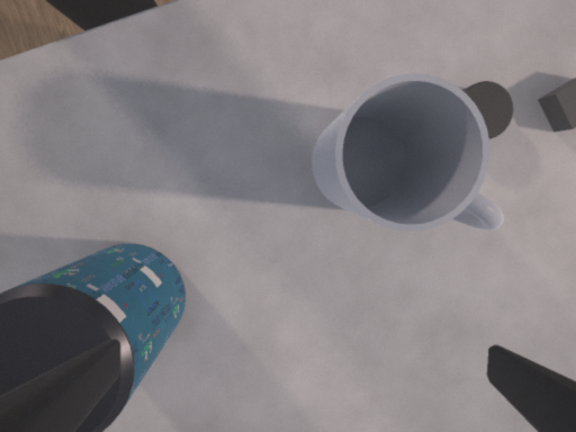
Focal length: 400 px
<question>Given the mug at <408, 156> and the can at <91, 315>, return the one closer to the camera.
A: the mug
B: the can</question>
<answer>B</answer>
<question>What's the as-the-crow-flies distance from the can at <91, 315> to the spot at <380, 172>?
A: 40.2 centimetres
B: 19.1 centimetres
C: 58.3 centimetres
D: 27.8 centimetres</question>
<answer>B</answer>
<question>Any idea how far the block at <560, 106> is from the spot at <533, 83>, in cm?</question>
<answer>2.6 centimetres</answer>
